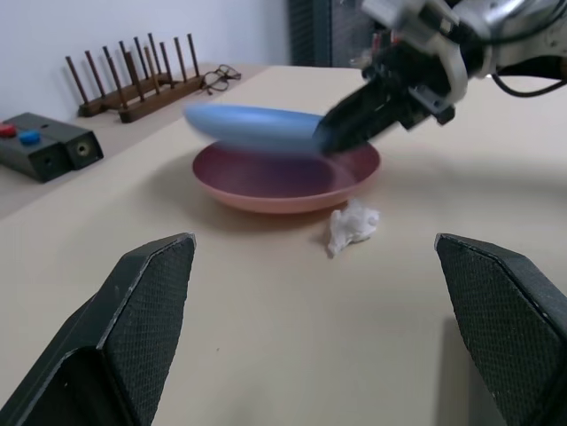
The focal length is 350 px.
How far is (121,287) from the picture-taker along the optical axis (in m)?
0.067

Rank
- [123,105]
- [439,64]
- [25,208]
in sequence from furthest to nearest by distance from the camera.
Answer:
[123,105]
[25,208]
[439,64]

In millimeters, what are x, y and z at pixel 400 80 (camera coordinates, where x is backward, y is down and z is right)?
(-270, -105, 90)

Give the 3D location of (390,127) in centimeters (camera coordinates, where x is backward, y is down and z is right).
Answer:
(-29.6, -7.5, 9.0)

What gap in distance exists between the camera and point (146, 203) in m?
0.368

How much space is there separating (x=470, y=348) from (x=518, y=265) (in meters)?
0.024

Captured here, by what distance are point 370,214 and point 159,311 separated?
0.258 m

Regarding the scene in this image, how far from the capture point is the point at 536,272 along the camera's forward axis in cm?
7.1

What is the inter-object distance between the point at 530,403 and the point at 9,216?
47.1 centimetres

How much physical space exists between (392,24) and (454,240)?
195 mm

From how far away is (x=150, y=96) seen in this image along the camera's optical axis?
62.2cm

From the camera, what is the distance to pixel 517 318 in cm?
6.6

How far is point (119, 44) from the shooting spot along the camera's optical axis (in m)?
0.687

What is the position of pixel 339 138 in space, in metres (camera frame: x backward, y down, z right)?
(-0.306, -0.068, 0.049)

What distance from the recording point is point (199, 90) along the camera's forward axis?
68.6 centimetres

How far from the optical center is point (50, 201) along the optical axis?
0.397 metres

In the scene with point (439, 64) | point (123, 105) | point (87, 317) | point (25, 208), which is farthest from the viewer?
point (123, 105)

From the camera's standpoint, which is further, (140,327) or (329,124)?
(329,124)

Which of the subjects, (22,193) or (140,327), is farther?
(22,193)

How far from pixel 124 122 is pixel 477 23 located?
523 millimetres

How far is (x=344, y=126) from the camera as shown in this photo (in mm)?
301

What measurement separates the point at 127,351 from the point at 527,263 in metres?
0.082

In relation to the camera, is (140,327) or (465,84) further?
(465,84)
